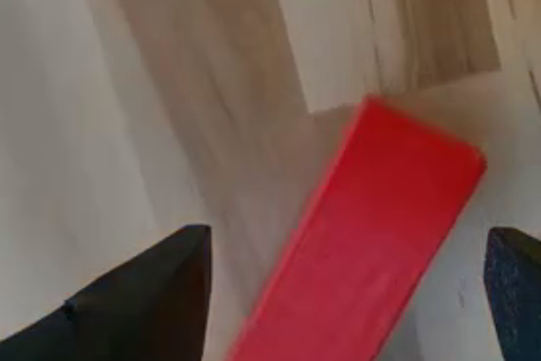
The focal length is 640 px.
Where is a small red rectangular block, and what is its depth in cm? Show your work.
Position in the image: (397, 188)
Edge pixels: (280, 260), (395, 322)
Apparent size = sqrt((395 - 280)^2 + (322 - 260)^2) = 131 px
Physical size: about 3.0 cm
Distance from the camera = focal length * physical size / apparent size = 640 * 3.0 / 131 = 14.7 cm
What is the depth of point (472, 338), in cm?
15.8
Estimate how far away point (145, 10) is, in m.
0.152
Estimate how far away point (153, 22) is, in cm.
15.3
